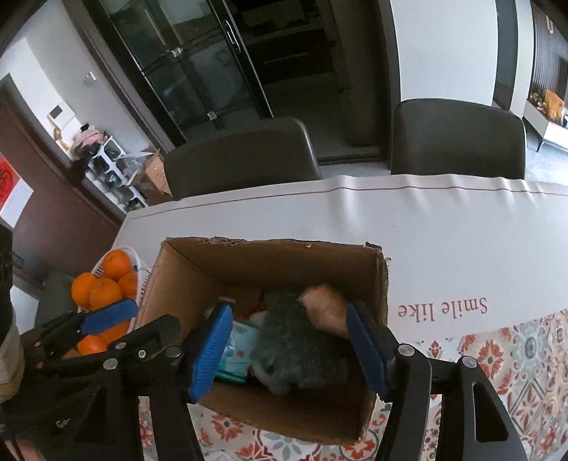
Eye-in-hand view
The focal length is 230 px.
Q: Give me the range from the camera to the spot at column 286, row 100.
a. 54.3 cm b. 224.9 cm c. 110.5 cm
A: b. 224.9 cm
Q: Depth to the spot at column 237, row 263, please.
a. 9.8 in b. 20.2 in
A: a. 9.8 in
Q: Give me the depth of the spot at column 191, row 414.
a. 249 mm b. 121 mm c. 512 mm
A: a. 249 mm
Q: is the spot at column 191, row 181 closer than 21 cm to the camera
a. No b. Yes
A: a. No
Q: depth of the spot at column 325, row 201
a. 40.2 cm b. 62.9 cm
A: a. 40.2 cm
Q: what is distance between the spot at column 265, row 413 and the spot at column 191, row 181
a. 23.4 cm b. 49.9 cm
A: b. 49.9 cm
